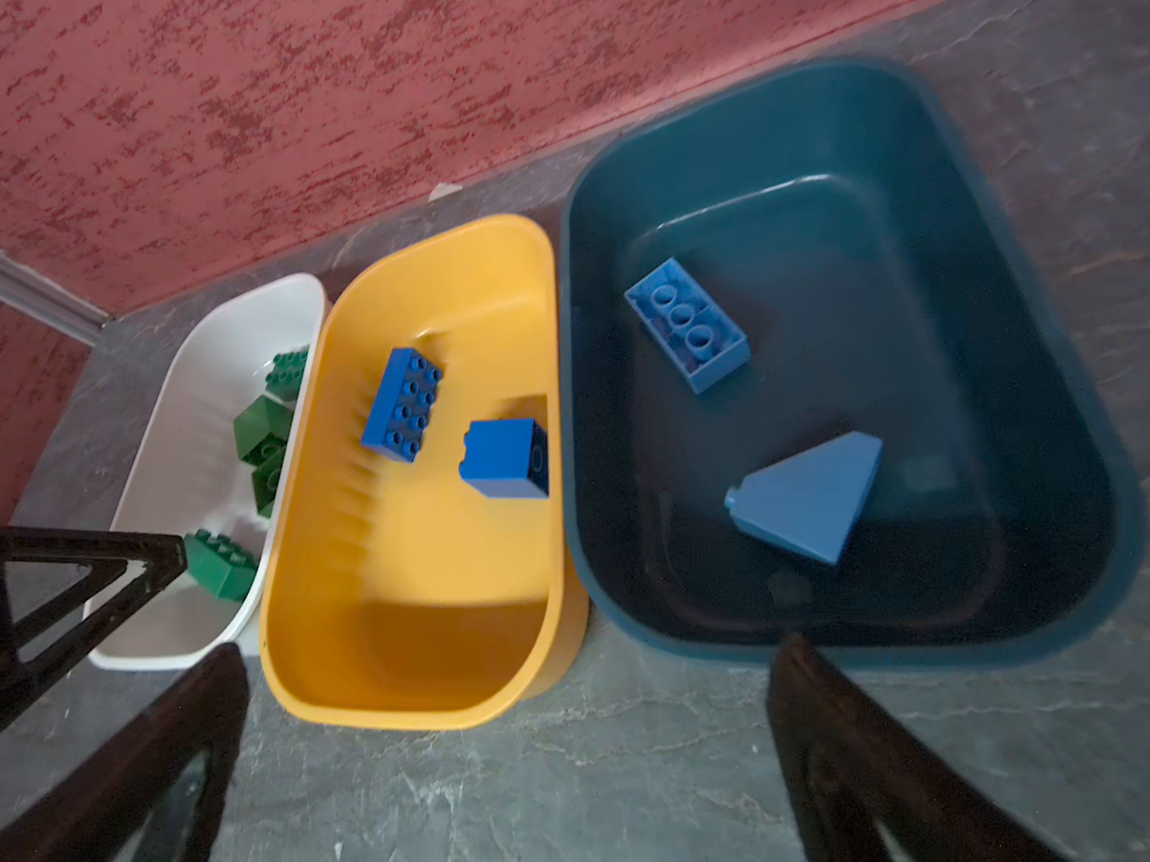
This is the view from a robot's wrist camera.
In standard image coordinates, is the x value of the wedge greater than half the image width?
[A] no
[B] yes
[B] yes
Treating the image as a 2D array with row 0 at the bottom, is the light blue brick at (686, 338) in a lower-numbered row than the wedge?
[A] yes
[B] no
[B] no
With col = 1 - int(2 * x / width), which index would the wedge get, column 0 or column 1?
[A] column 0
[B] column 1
[A] column 0
